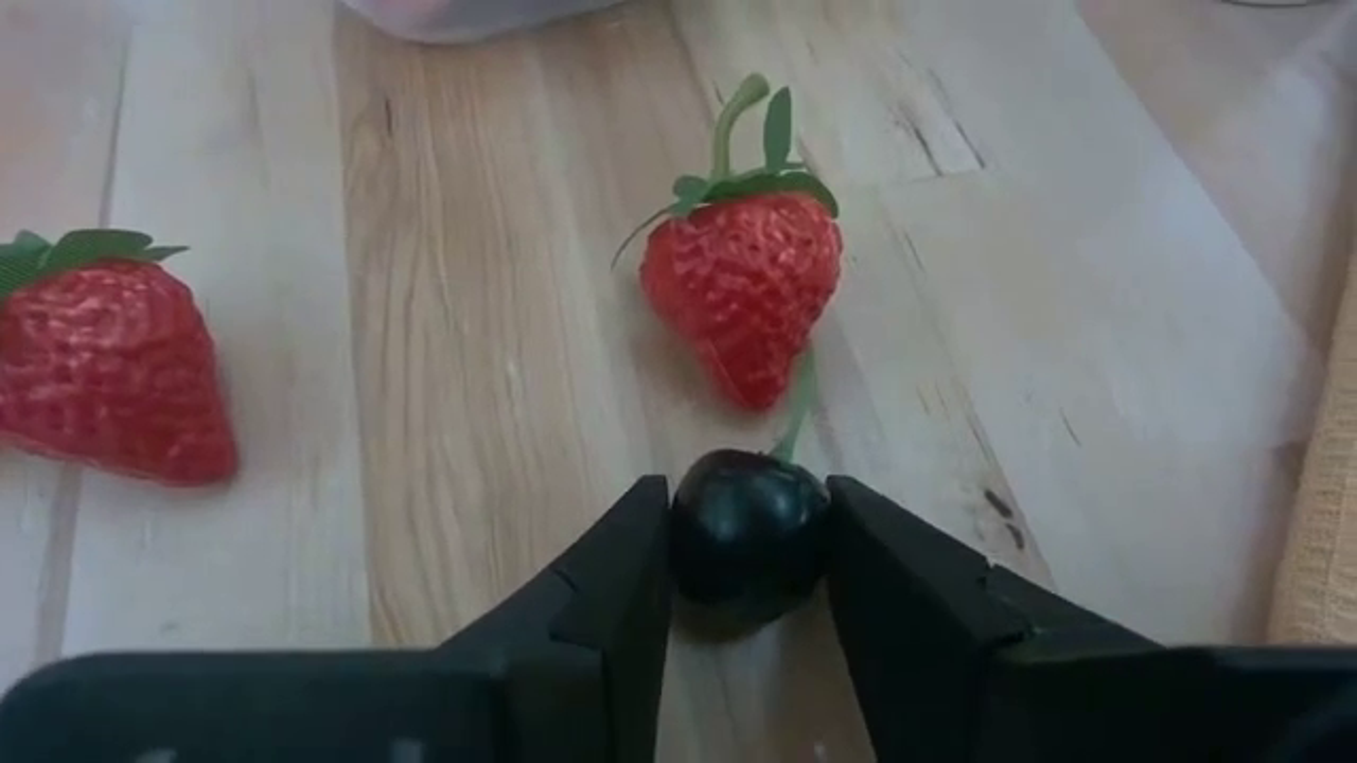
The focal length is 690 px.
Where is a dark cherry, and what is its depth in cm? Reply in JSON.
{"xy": [751, 501], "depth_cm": 9.7}
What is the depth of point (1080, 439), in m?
0.122
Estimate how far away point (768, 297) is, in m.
0.105
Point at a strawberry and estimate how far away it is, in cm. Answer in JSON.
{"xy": [111, 393], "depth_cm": 9.4}
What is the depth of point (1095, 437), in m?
0.122
